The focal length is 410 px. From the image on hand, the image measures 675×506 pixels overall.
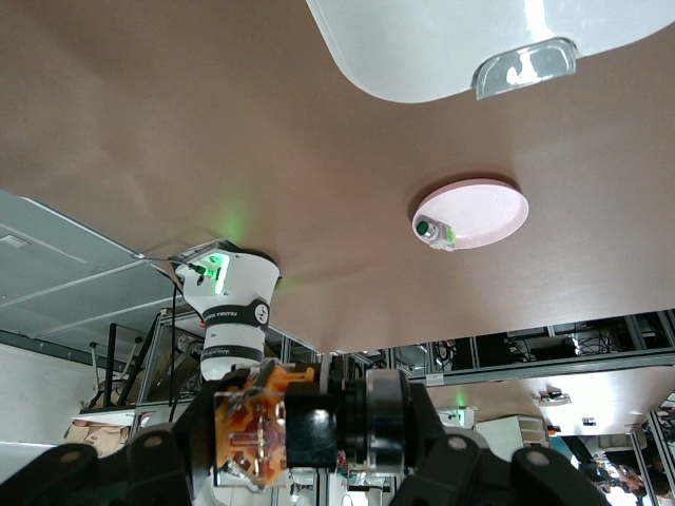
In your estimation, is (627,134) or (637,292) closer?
(627,134)

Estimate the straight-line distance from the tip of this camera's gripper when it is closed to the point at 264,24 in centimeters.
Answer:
38.3

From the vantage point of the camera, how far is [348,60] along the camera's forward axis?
0.899 feet

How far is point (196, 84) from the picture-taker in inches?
18.25

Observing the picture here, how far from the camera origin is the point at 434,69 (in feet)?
0.908

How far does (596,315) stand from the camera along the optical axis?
107.1 cm

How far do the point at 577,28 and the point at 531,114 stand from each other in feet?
0.863

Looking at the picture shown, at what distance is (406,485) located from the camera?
0.088 m

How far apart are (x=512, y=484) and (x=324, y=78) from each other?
44.1cm

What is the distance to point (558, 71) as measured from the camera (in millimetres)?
268

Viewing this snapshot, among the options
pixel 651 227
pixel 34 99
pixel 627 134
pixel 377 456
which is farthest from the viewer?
pixel 651 227

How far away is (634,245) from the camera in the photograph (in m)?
0.758

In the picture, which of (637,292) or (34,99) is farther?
(637,292)

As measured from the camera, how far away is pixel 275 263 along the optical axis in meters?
0.839

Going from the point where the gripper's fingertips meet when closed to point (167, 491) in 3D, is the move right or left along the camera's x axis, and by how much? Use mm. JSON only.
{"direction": "left", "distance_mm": 26}

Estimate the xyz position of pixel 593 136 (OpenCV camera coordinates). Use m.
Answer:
(0.327, -0.157, 0.525)

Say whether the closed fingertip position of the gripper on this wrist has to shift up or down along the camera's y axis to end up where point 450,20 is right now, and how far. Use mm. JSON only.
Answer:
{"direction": "up", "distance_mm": 206}

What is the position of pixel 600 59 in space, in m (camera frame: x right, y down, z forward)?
(0.276, -0.210, 0.430)

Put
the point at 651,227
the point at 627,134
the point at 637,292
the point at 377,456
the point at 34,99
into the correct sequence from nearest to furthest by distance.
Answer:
the point at 377,456
the point at 34,99
the point at 627,134
the point at 651,227
the point at 637,292

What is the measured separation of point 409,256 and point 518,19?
1.919ft

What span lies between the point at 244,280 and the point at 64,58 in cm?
44.1

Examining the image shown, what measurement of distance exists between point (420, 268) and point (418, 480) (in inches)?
30.61

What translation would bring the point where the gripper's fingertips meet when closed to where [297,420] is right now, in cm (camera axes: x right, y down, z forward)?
(-0.3, -1.0, -3.3)

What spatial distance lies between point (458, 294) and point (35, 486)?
0.944 meters

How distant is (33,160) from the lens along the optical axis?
1.886 ft

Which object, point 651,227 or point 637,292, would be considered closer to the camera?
point 651,227

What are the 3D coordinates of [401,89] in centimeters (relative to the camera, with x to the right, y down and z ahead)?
(4.3, -12.1, 29.3)
